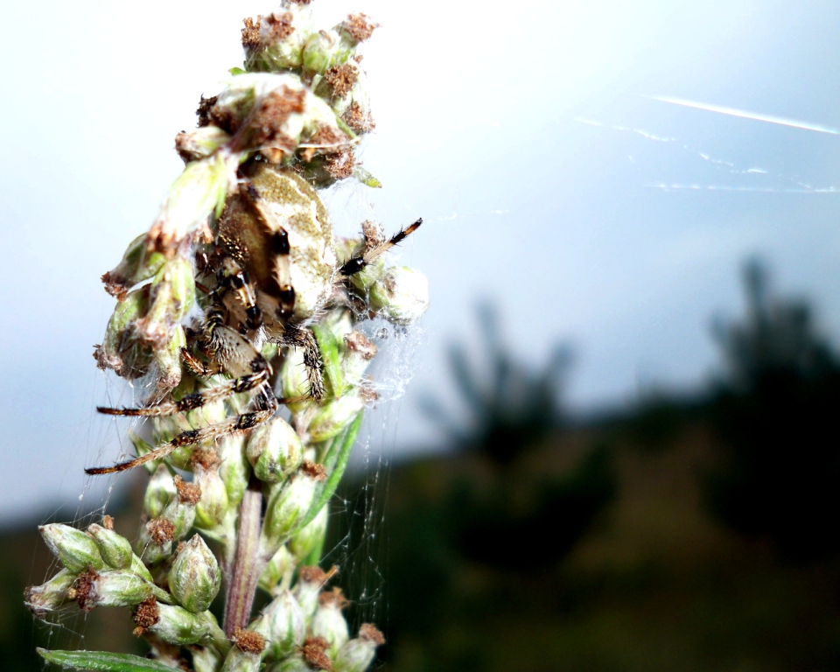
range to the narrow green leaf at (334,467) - 39mm
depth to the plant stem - 37mm
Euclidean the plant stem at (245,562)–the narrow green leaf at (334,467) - 7mm
